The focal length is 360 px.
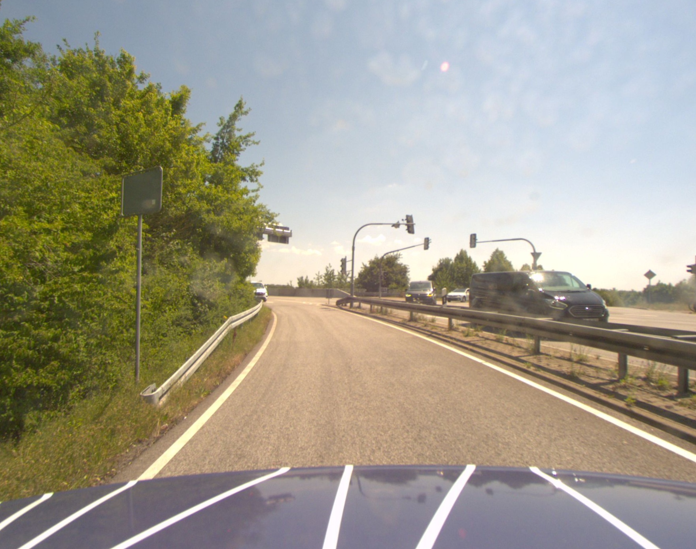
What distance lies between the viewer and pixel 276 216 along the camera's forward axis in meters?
16.8

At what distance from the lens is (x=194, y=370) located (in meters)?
6.29

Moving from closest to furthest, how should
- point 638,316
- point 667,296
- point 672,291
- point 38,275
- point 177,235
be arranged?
point 38,275, point 177,235, point 638,316, point 672,291, point 667,296

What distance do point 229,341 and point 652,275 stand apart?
35175 millimetres

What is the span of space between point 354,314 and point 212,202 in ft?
30.1

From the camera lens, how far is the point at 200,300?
416 inches

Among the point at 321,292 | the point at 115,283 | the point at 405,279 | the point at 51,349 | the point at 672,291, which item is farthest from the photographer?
the point at 672,291

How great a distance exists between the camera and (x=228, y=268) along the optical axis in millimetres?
13966

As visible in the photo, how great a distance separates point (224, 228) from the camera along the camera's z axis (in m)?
13.0

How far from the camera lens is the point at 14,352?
385 centimetres

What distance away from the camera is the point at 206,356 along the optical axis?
23.2 feet

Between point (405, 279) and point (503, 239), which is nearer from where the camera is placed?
point (503, 239)

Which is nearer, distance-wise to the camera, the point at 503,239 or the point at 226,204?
the point at 226,204

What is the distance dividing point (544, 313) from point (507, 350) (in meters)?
3.12

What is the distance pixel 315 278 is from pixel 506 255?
29.3 m

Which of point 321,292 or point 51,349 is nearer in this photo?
point 51,349

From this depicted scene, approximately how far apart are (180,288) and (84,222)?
4586 millimetres

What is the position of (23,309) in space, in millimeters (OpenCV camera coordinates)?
(-3585, 384, 3985)

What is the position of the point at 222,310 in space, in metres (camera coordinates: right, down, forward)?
(-4.39, 1.28, 12.64)

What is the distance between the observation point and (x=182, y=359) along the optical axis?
23.4ft

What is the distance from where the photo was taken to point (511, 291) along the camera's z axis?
443 inches

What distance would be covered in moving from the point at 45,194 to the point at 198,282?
22.9ft

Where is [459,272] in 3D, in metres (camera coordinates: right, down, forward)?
(17.94, -0.29, 57.89)
